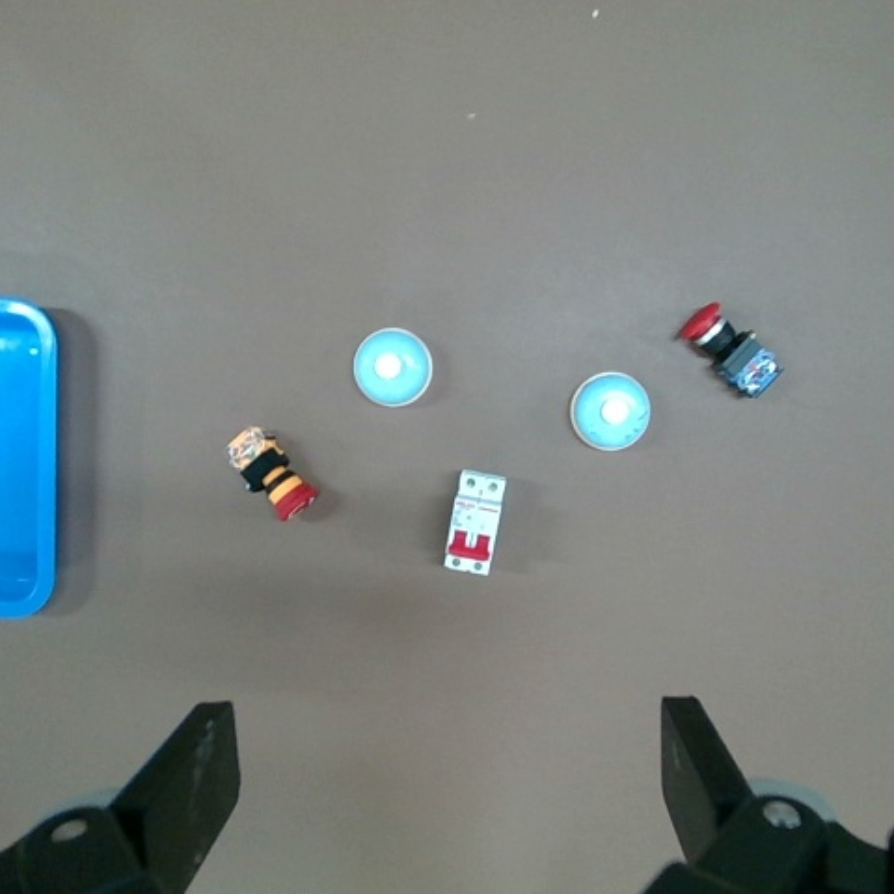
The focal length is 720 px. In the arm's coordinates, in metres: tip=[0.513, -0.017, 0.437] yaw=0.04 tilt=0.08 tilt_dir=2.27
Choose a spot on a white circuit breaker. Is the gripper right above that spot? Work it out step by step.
White circuit breaker: pixel (481, 492)
Where the gripper would land: (501, 498)
Gap right in the picture ≈ -0.016 m
Gap up in the picture ≈ 0.004 m
Picture right, in the arm's axes = (cos(yaw), sin(yaw)) = (cos(0.04), sin(0.04)) = (0.999, 0.040)
Picture up, in the arm's axes = (-sin(yaw), cos(yaw)) = (-0.040, 0.999)
Move = gap right × picture right + gap up × picture up = -0.016 × (0.999, 0.040) + 0.004 × (-0.040, 0.999) = (-0.016, 0.003) m
New position = tip + move = (0.513, -0.017) + (-0.016, 0.003) = (0.497, -0.014) m
Distance to move = √((-0.016)² + 0.003²) = 0.016 m
Lined up (within 0.02 m)? 0.016 < 0.02, so yes
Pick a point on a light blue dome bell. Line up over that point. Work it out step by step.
Light blue dome bell: pixel (393, 364)
Where the gripper would land: (501, 498)
Gap right in the picture ≈ -0.083 m
Gap up in the picture ≈ 0.104 m
Picture right, in the arm's axes = (cos(yaw), sin(yaw)) = (cos(0.04), sin(0.04)) = (0.999, 0.040)
Picture up, in the arm's axes = (-sin(yaw), cos(yaw)) = (-0.040, 0.999)
Move = gap right × picture right + gap up × picture up = -0.083 × (0.999, 0.040) + 0.104 × (-0.040, 0.999) = (-0.087, 0.101) m
New position = tip + move = (0.513, -0.017) + (-0.087, 0.101) = (0.426, 0.084) m
Distance to move = √((-0.087)² + 0.101²) = 0.133 m
Lined up before moving (within 0.02 m)? 0.133 ≥ 0.02, so no
